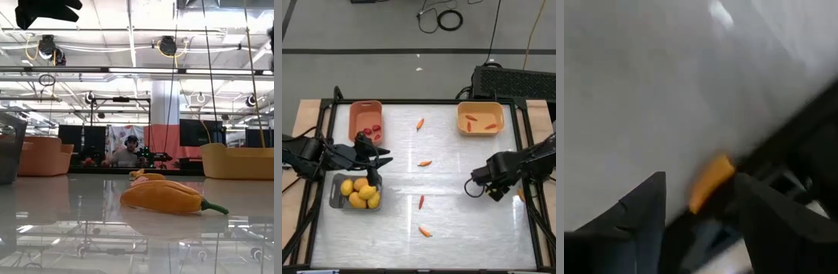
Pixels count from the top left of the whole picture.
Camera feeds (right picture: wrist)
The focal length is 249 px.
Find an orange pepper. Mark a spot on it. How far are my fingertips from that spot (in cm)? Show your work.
Where the fingertips would meet: pixel (703, 181), depth ≈ 10.9 cm
Orange pepper: pixel (711, 181), depth ≈ 19.9 cm
Forward = object depth - fingertip depth = 19.9 - 10.9 = 9.0 cm
Right of the fingertips ≈ 1.5 cm
Down from the fingertips ≈ 1.5 cm
Total distance = √(forward² + right² + down²) = √(9.0² + 1.5² + 1.5²) = 9.2 cm
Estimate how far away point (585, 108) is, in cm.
14.4
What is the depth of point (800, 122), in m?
0.178
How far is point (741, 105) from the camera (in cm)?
17.2
